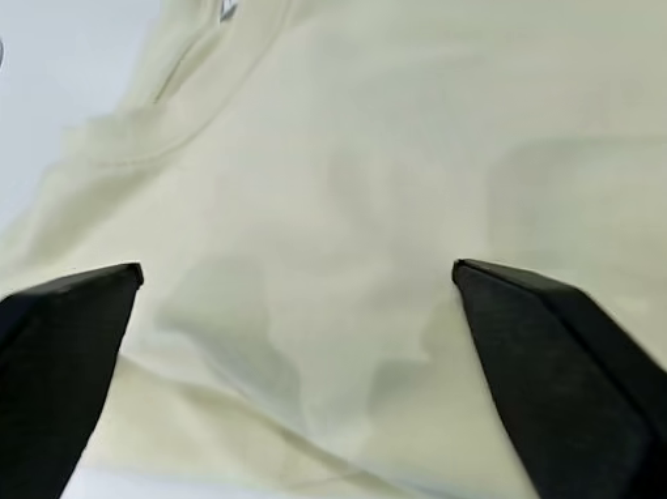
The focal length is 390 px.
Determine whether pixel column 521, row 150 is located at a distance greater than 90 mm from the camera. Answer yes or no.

Yes

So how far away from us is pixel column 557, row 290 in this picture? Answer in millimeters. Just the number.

68

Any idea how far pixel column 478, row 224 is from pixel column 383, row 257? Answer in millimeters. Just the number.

27

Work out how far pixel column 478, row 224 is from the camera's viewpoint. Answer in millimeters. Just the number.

109

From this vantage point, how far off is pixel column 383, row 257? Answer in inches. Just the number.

4.4

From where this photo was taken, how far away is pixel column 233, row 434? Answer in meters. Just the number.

0.119

